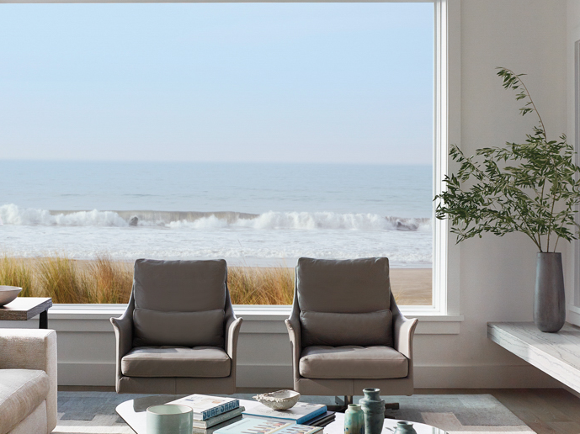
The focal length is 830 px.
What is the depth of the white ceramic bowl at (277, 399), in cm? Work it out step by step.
Endpoints: (253, 398), (299, 398)
Physical size ≈ 17.6 cm
Size in the image = 299 - 253 = 46 px
Distance = focal length * physical size / size in the image = 830 * 17.6 / 46 = 317.6 cm
